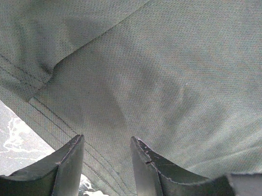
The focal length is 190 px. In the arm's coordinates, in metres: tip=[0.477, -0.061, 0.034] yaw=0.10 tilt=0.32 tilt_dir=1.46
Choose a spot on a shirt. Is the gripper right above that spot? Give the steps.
Shirt: at (156, 71)
Where the gripper would land: (106, 126)
Error right in the picture ≈ 0.038 m
Error up in the picture ≈ 0.050 m
Picture right, in the arm's axes = (cos(yaw), sin(yaw)) = (cos(0.10), sin(0.10)) = (0.995, 0.100)
Picture up, in the arm's axes = (-sin(yaw), cos(yaw)) = (-0.100, 0.995)
Move = error right · picture right + error up · picture up = 0.038 · (0.995, 0.100) + 0.050 · (-0.100, 0.995) = (0.033, 0.054) m
Goal = tip + move = (0.477, -0.061) + (0.033, 0.054) = (0.510, -0.007) m
Distance to move = √(0.033² + 0.054²) = 0.063 m
Lined up (within 0.02 m)? 0.063 ≥ 0.02, so no
